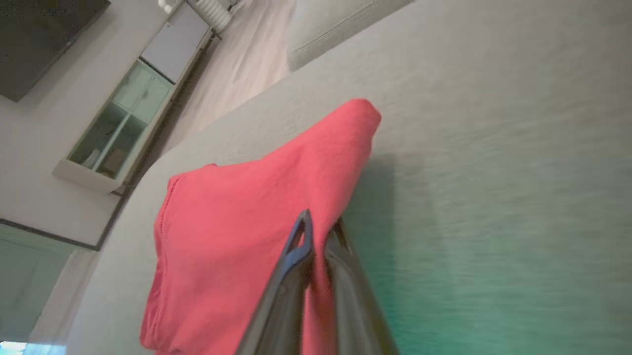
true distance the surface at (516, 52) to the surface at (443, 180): 3.7 in
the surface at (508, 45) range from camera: 5.7 in
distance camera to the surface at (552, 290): 3.5 in
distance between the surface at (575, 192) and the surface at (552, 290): 1.7 in
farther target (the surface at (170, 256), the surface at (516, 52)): The surface at (170, 256)
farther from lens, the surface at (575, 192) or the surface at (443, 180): The surface at (443, 180)
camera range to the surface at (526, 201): 4.2 in
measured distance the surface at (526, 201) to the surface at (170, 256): 9.0 in
